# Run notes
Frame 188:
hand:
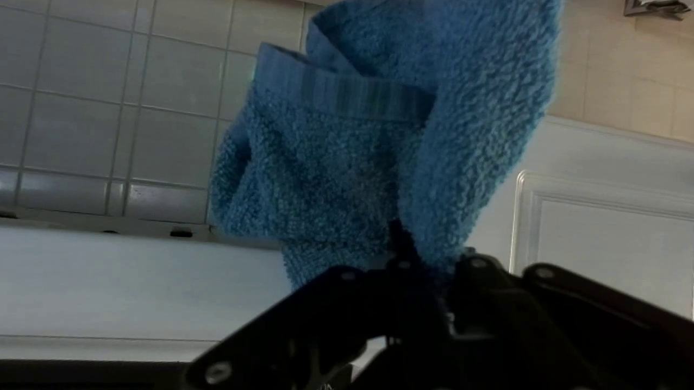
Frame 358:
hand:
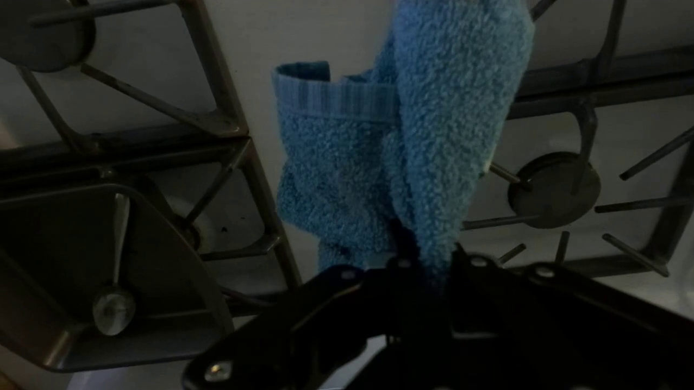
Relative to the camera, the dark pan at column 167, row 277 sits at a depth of 40.8 cm.
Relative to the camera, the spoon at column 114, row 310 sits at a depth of 42.4 cm.
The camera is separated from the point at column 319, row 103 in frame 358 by 14.6 cm.
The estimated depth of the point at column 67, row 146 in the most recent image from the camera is 31.9 cm.
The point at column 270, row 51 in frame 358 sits 30.5 cm from the camera.
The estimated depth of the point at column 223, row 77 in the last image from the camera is 31.2 cm.
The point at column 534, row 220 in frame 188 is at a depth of 41.7 cm.
